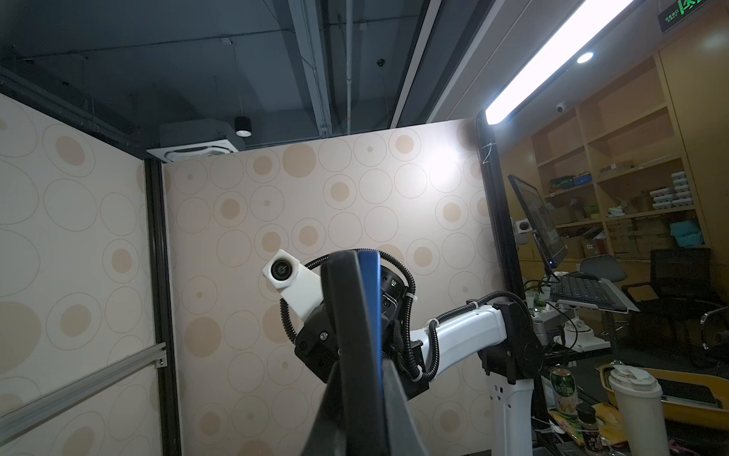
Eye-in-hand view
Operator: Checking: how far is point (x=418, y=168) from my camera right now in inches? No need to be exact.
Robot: about 32 in
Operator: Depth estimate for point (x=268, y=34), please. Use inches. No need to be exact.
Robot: about 106 in
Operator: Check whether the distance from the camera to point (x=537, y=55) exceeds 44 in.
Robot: nope
